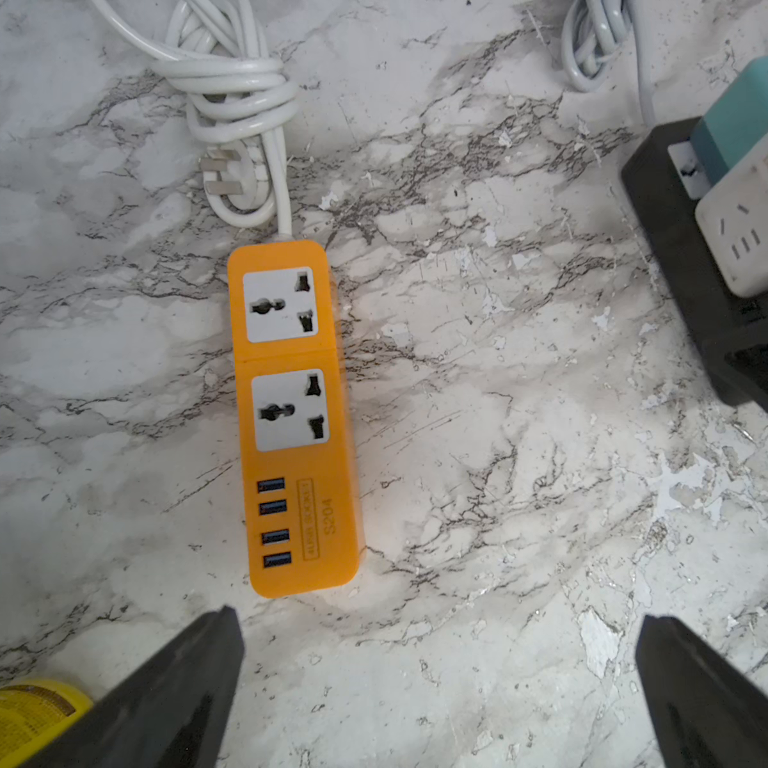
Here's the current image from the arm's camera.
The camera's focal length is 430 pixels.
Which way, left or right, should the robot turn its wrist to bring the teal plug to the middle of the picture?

Right

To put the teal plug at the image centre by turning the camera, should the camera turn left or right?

Right

